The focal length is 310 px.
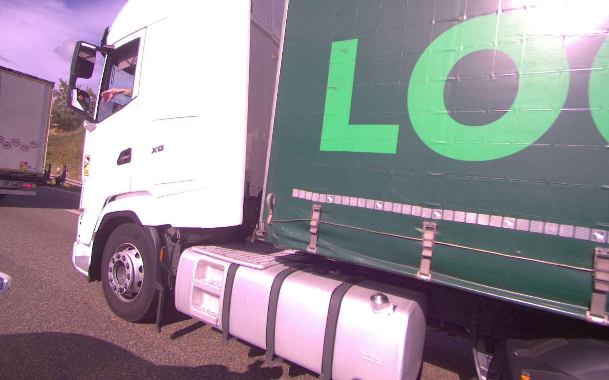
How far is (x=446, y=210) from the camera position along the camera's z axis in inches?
64.1

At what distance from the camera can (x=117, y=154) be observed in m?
3.34

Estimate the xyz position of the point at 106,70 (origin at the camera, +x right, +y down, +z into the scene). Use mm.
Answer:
(-2396, -1486, 3758)

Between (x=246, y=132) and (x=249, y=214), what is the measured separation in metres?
0.61

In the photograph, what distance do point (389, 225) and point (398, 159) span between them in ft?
1.22

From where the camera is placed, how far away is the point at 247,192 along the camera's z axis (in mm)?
2380

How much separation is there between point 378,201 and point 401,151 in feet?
1.01

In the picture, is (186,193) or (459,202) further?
(186,193)

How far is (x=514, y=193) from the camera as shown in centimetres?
152

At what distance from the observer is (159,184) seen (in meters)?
2.94

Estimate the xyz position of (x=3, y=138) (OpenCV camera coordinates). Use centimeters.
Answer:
(-891, -171, 924)

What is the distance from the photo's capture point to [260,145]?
307cm

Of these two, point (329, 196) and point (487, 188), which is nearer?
point (487, 188)

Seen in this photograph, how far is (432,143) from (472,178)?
0.91 feet

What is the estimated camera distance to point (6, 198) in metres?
11.8

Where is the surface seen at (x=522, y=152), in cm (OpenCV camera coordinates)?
(104, -21, 151)

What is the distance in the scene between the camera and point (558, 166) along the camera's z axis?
1449mm

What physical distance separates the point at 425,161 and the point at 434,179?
0.36ft

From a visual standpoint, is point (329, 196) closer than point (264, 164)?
Yes

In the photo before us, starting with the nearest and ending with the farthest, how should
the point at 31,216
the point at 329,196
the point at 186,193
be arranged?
the point at 329,196, the point at 186,193, the point at 31,216

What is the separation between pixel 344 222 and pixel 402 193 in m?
0.39

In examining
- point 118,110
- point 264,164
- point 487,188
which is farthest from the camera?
point 118,110

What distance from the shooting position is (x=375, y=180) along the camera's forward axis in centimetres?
190
